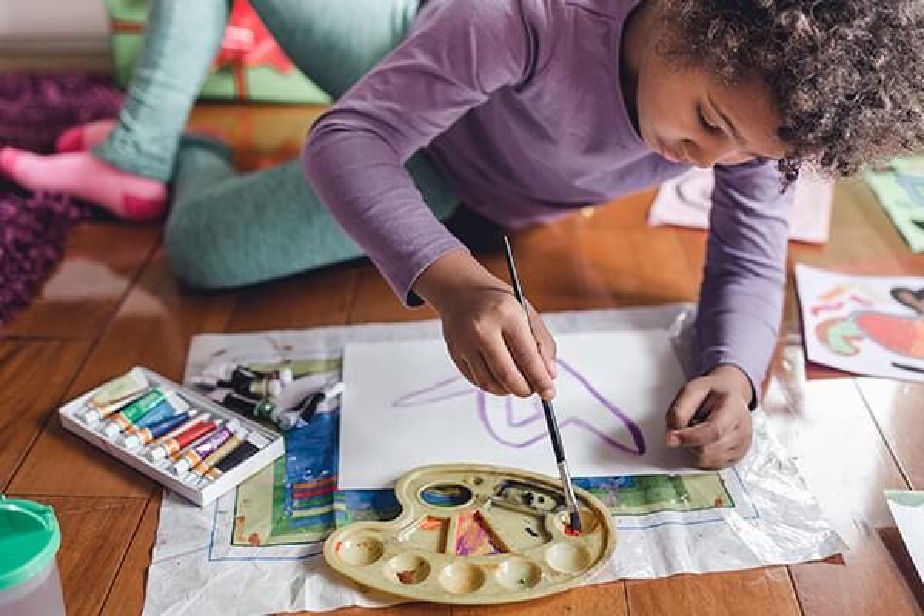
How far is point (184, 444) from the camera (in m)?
0.709
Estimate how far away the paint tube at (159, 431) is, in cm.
72.3
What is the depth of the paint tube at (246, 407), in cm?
76.0
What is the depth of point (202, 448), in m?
0.697
